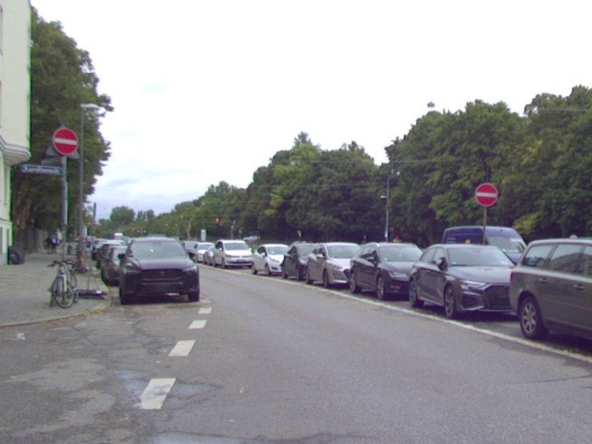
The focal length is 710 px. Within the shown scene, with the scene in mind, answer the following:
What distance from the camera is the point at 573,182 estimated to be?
193 ft

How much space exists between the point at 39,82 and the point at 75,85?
7.64ft

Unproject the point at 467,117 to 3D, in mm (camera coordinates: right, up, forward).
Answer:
(19232, 11267, 77494)

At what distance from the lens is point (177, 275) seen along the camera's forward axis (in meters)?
18.0

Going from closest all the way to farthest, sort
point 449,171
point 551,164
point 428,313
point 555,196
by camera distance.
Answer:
point 428,313, point 555,196, point 551,164, point 449,171

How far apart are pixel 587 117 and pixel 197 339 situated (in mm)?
57171

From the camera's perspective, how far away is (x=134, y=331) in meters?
11.3

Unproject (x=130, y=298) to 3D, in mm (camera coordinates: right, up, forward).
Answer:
(-4011, -1865, 18290)

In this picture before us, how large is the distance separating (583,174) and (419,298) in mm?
47773

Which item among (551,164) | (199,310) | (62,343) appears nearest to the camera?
(62,343)

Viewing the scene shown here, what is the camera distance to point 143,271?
17.8 metres

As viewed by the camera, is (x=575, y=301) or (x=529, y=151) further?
(x=529, y=151)

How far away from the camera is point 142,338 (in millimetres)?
10178

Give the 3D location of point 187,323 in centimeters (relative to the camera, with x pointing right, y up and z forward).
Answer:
(-175, -164, 1209)

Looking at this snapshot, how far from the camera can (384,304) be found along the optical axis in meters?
15.5

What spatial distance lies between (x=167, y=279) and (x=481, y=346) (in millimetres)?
10392

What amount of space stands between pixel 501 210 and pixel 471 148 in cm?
822

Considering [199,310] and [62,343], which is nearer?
[62,343]

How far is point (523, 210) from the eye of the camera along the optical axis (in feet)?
221

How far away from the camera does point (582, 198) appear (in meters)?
57.3

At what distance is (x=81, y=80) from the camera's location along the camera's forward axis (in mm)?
57930

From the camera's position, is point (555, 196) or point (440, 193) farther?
point (440, 193)

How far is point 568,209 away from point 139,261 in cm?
4840
